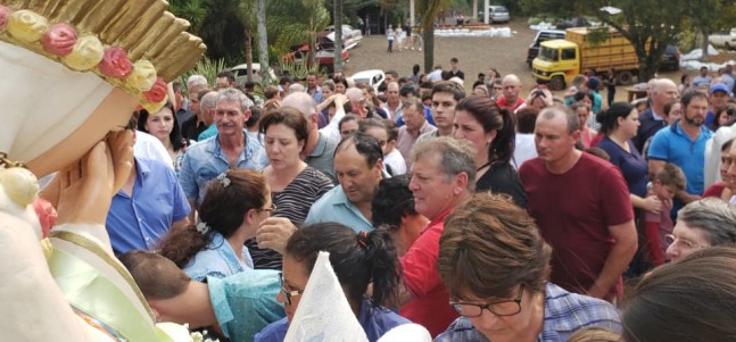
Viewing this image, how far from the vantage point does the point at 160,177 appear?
481 cm

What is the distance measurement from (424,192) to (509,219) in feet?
4.27

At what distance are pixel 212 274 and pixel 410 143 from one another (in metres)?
4.66

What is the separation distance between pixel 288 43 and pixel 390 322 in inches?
1094

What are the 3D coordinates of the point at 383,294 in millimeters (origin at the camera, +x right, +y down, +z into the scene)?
(58, 450, 3172)

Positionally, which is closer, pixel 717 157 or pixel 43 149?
pixel 43 149

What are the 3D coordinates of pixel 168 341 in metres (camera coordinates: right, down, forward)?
(-0.42, 0.36, 1.86)

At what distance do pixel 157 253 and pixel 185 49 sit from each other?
1964 mm

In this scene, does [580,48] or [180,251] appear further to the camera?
[580,48]

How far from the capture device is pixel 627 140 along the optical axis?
6.89 meters

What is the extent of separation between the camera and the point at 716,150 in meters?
6.40

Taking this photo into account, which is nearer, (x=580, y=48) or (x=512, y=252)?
(x=512, y=252)

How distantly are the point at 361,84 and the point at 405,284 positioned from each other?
11.8m

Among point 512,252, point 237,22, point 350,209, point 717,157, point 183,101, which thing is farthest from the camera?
point 237,22

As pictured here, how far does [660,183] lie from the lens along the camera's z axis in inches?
242

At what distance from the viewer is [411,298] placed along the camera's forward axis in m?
3.52

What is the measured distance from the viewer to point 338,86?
1328 centimetres

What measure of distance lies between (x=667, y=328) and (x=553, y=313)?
112 cm

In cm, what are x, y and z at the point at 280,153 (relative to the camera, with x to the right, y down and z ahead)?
(-55, -11, 553)

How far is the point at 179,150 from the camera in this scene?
749 centimetres

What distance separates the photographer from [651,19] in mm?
26157

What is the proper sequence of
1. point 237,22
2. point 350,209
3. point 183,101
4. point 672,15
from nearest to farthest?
point 350,209 < point 183,101 < point 672,15 < point 237,22

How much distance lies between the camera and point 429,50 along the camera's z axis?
2580cm
